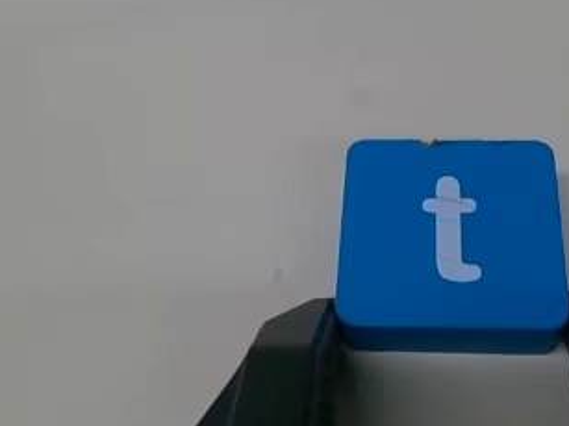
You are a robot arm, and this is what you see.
Camera distance of pixel (529, 325) in centimetres? Leave out the unit. 8.8
depth from camera for pixel (369, 323)
(in centimetres) Leave out the unit. 9.2
From this vantage point, how far off is pixel (442, 252) in centimetres? Leave out the unit. 9.5
Depth of pixel (432, 184) from the viewer in centimetres? Leave out the unit. 10.1
What is the Euclidean distance between pixel (412, 338) and pixel (432, 184) in centimetres? Leave out the unit. 2.2
